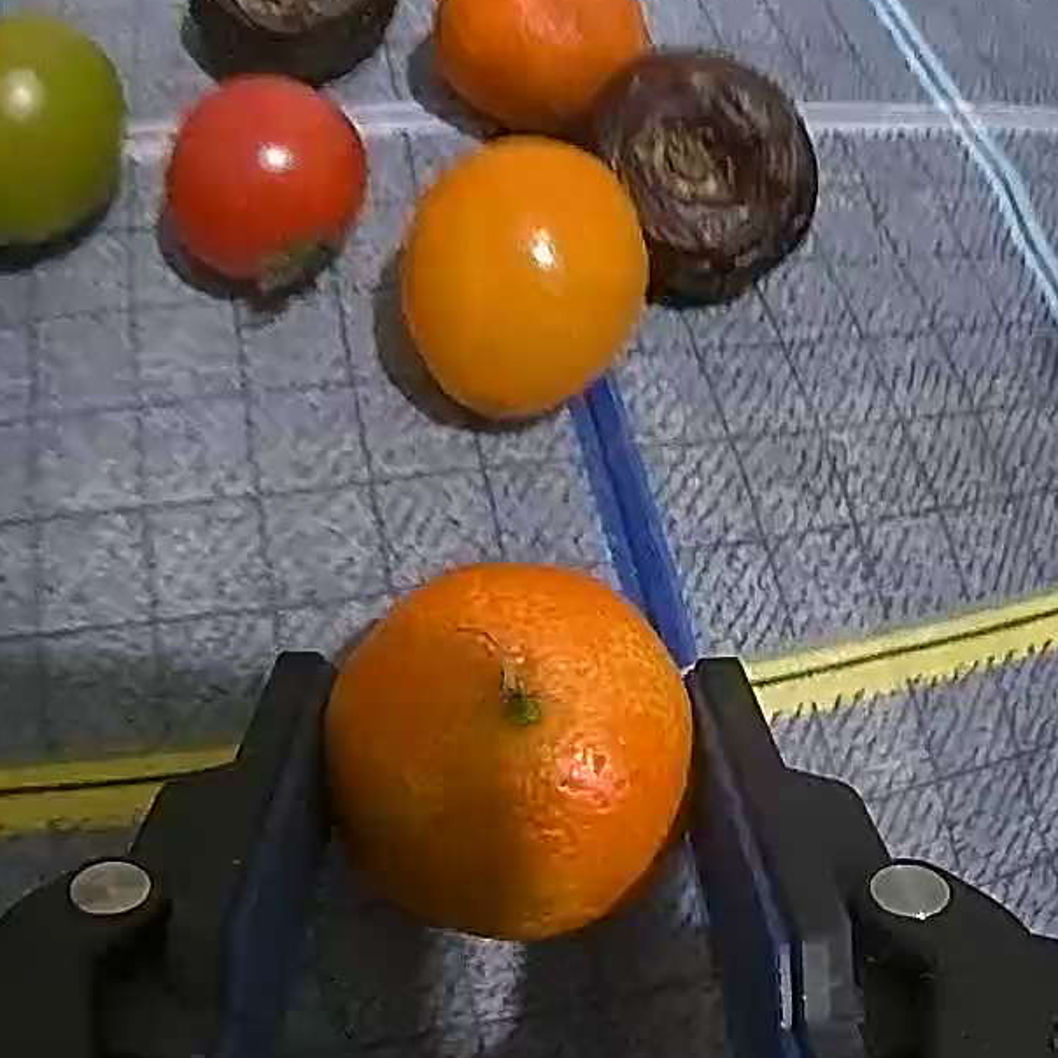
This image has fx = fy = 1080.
Operator: Verify: width of the orange at (514, 722) > 15 millimetres? Return a boolean.
Robot: true
Operator: From the camera, how far is the orange at (514, 722)? I need it in mm. Leave out the unit.
Robot: 96
